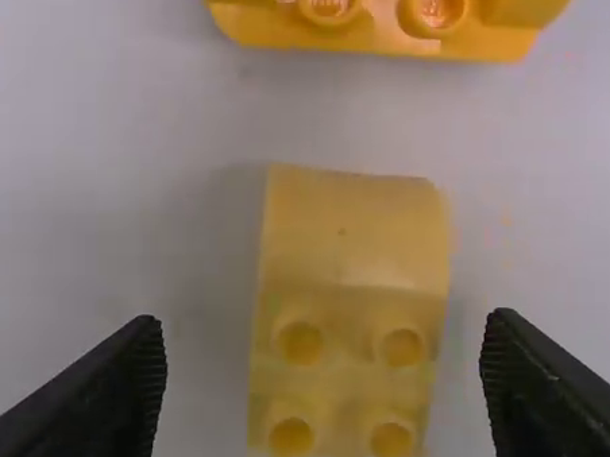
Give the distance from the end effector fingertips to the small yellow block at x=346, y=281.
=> 2.0 cm.
